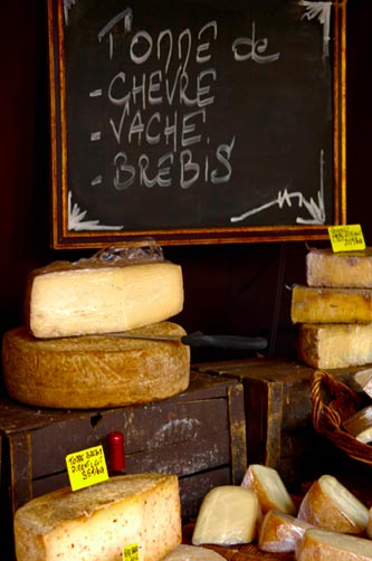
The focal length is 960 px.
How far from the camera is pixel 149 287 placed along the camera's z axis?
2352 mm

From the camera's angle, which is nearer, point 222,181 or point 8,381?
point 8,381

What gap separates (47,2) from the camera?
2.76m

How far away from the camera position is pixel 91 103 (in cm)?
286

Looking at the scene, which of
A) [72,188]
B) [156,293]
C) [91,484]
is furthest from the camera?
[72,188]

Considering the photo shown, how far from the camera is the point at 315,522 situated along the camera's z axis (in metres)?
2.13

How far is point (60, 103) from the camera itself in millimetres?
2790

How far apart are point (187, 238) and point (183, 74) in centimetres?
52

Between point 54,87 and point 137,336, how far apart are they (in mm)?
883

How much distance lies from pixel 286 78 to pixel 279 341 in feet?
3.17

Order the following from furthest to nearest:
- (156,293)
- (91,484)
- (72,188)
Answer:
(72,188)
(156,293)
(91,484)

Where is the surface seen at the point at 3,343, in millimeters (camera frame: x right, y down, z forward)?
(-446, 155, 2349)

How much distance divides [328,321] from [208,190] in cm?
64

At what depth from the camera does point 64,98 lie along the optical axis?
110 inches

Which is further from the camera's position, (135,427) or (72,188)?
(72,188)

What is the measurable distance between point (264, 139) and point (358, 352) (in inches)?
34.3

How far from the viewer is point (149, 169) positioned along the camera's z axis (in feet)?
9.86

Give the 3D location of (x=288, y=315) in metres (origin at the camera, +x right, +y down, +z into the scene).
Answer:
(0.39, 0.13, 3.59)

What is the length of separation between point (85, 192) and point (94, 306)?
690 millimetres

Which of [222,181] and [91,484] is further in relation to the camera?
[222,181]

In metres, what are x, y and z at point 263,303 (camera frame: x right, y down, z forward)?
(0.28, 0.08, 3.50)

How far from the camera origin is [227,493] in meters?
2.19

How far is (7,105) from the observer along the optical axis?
2819mm
